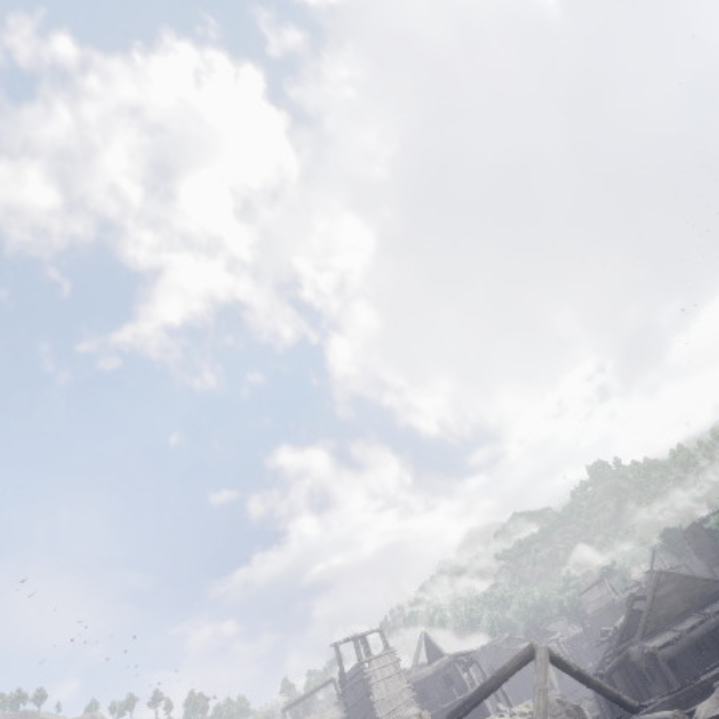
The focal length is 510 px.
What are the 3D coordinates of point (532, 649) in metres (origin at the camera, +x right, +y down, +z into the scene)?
(6.23, 9.99, 18.55)

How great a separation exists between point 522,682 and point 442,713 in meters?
38.2

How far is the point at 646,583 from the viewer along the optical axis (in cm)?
7518

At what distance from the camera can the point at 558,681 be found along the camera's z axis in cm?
7582

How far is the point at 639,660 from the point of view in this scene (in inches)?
1433

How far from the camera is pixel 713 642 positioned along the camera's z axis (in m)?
34.3

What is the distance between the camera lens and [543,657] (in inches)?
708

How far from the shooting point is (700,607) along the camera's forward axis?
117ft

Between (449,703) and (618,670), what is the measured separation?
1402 cm

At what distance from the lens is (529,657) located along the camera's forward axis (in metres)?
18.6

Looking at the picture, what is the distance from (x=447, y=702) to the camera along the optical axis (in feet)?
152

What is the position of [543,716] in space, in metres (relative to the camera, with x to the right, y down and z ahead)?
(5.64, 10.49, 15.98)

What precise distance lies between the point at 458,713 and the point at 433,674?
30.7 metres

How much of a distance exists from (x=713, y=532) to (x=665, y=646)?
1961 inches

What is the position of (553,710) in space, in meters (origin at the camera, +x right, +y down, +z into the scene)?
(14.26, 24.80, 38.34)

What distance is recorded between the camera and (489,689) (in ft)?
64.5

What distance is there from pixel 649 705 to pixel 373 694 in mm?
24596
